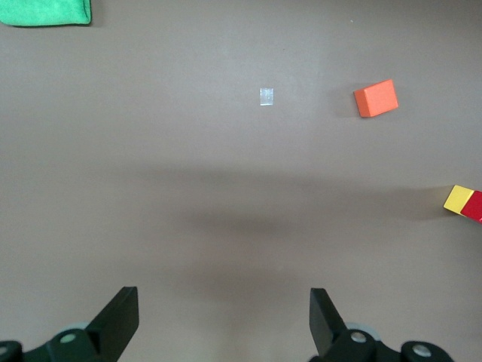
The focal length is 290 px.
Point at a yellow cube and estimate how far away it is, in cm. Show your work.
Pixel: (459, 196)
Endpoints: (452, 211), (464, 188)
Apparent size = sqrt((464 - 452)^2 + (211 - 188)^2) = 26 px
Real size ≈ 4.8 cm
Depth = focal length * real size / apparent size = 290 * 4.8 / 26 = 53.5 cm
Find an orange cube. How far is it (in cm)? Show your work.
Pixel: (375, 98)
Endpoints: (372, 84), (381, 113)
Apparent size = sqrt((381 - 372)^2 + (113 - 84)^2) = 30 px
Real size ≈ 5.1 cm
Depth = focal length * real size / apparent size = 290 * 5.1 / 30 = 49.3 cm
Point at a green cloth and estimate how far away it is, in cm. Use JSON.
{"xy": [20, 13], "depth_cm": 49.3}
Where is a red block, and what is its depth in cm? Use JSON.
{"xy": [469, 210], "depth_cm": 52.1}
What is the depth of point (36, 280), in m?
0.630
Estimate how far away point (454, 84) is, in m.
0.531
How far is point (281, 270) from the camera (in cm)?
61.8
